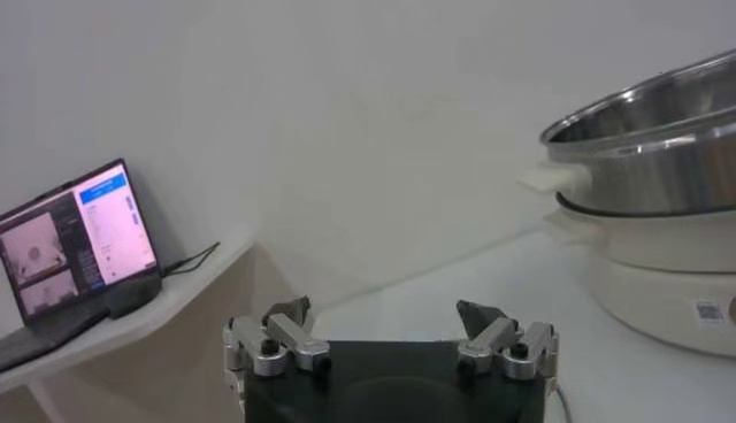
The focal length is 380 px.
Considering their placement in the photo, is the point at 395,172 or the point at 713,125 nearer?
the point at 713,125

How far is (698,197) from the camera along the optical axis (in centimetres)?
29.5

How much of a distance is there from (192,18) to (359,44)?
305 mm

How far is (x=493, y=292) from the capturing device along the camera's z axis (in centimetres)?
59.8

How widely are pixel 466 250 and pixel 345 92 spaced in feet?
1.26

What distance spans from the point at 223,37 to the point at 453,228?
1.835 ft

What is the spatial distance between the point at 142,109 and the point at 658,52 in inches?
37.00

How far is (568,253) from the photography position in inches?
24.00

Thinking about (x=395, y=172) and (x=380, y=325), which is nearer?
(x=380, y=325)

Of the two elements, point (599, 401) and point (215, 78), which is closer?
point (599, 401)

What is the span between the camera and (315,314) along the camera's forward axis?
0.80 meters

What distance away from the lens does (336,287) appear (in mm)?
802

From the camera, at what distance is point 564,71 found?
662 millimetres

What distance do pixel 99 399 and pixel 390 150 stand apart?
898mm

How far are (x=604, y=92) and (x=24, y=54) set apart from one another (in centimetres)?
107.3

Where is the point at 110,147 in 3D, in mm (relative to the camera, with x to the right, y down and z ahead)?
(-519, -131, 751)

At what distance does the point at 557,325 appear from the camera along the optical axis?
0.47 meters

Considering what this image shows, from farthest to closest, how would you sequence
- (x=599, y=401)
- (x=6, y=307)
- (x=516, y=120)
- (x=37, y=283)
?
1. (x=6, y=307)
2. (x=37, y=283)
3. (x=516, y=120)
4. (x=599, y=401)

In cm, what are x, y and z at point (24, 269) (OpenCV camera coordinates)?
(-72.2, 11.8, 78.4)

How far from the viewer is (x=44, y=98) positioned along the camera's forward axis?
73.0 centimetres

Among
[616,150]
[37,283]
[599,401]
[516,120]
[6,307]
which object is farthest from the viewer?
[6,307]

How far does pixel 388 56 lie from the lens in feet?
2.21

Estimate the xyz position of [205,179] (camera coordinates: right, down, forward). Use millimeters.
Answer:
(-331, -66, 758)
